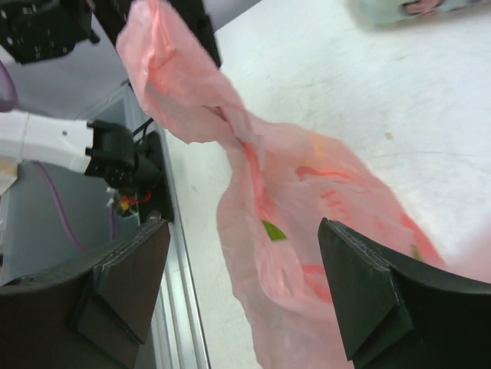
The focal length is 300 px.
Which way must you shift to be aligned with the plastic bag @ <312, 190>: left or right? Right
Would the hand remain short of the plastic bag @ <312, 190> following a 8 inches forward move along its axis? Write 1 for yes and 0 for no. 0
